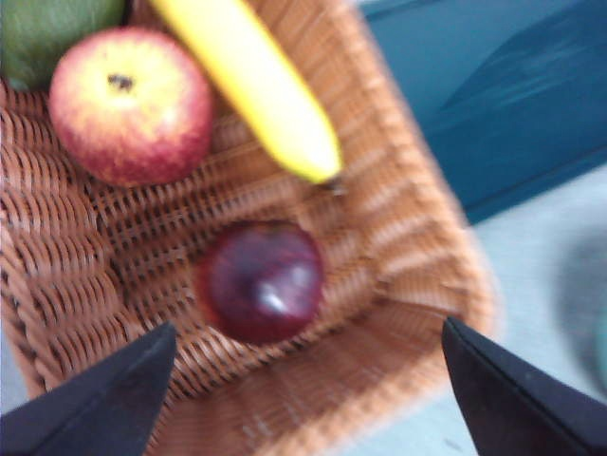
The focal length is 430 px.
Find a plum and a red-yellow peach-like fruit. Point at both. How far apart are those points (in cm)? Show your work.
Plum: pixel (261, 279), depth ≈ 17.4 cm
Red-yellow peach-like fruit: pixel (131, 105), depth ≈ 17.7 cm
Difference in the image plane ≈ 8.9 cm
Depth difference = 17.7 - 17.4 = 0.3 cm
Total distance = sqrt(difference in the image plane^2 + depth difference^2) = sqrt(8.9^2 + 0.3^2) = 8.9 cm
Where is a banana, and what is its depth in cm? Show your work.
Pixel: (251, 85)
Opposite edges: (226, 101), (285, 54)
Size in pixels = sqrt((285 - 226)^2 + (101 - 54)^2) = 75 px
Actual size ≈ 4.0 cm
Depth = focal length * actual size / size in pixels = 430 * 4.0 / 75 = 22.9 cm
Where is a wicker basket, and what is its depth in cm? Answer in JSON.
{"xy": [398, 238], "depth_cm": 22.8}
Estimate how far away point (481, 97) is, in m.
0.291
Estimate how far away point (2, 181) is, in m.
0.185
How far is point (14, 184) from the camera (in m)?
0.190
